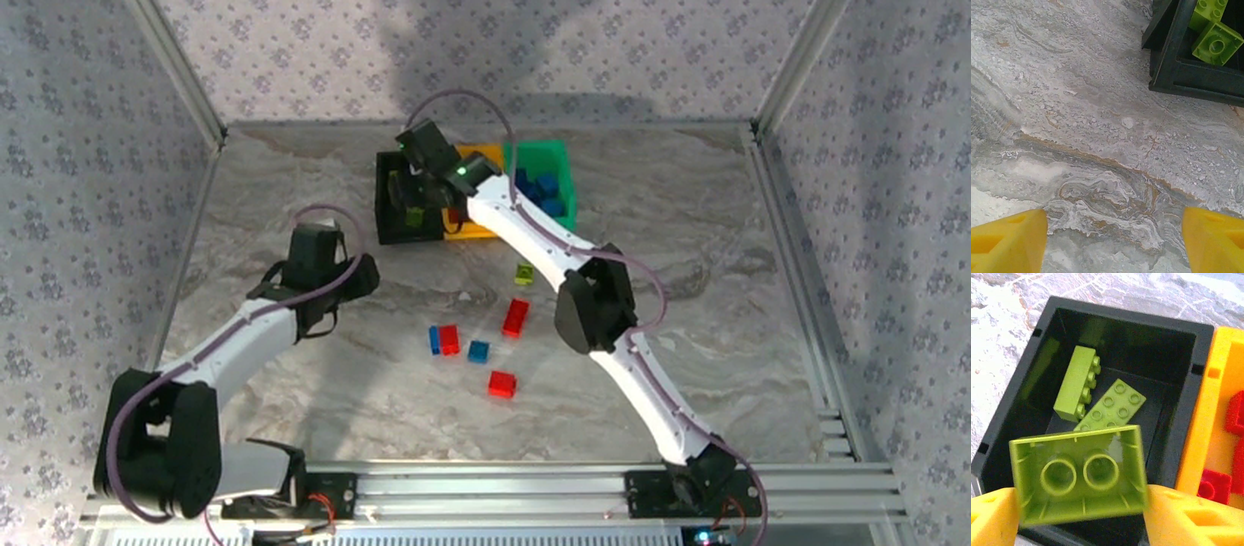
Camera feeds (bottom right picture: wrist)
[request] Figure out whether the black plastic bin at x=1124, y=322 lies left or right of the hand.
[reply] Right for the black plastic bin at x=1124, y=322.
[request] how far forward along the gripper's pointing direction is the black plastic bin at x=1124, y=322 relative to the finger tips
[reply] Estimated 10 cm.
